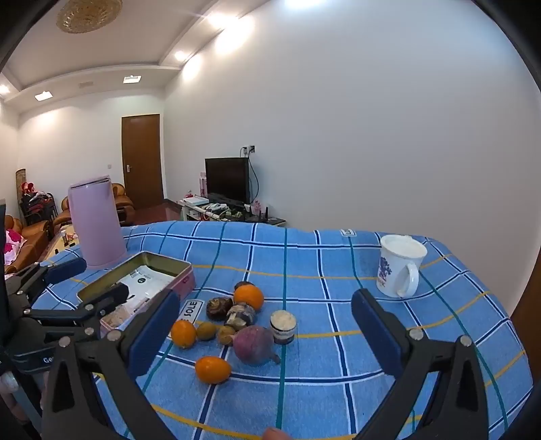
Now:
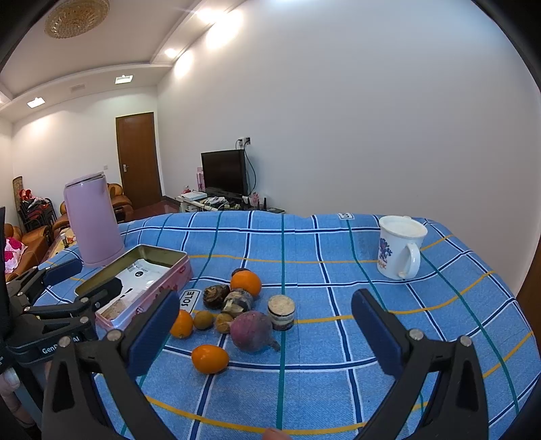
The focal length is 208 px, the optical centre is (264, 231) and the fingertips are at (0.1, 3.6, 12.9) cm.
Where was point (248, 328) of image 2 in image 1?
[251, 342]
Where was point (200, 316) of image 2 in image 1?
[203, 328]
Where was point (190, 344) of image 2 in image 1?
[193, 354]
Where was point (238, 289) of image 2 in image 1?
[241, 303]
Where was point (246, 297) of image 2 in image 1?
[249, 311]
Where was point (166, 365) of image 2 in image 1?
[169, 374]
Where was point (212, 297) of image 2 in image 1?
[216, 309]
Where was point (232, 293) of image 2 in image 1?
[235, 307]
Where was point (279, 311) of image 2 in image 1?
[281, 326]
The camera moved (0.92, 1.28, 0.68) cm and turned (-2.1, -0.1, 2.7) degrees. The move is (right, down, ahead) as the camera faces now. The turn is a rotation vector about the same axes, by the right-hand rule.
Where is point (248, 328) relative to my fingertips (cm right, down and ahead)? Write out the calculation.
In image 1: (251, 342)
Lens distortion: too large to triangulate
Depth by eye ≈ 20.7 cm
Right of the camera ≈ -1.8 cm
Down from the camera ≈ 10.5 cm
From the fingertips = (right, down, depth) - fingertips = (-1.8, 10.5, 20.7) - (0.1, 3.6, 12.9) = (-1.9, 6.9, 7.8) cm
Would the fingertips close on that exact spot? no
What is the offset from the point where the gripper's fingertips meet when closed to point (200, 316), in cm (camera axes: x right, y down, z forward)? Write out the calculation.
In image 1: (203, 328)
Lens distortion: too large to triangulate
Depth by eye ≈ 25.1 cm
Right of the camera ≈ -8.5 cm
Down from the camera ≈ 11.3 cm
From the fingertips = (right, down, depth) - fingertips = (-8.5, 11.3, 25.1) - (0.1, 3.6, 12.9) = (-8.6, 7.7, 12.2) cm
Would the fingertips close on that exact spot? no
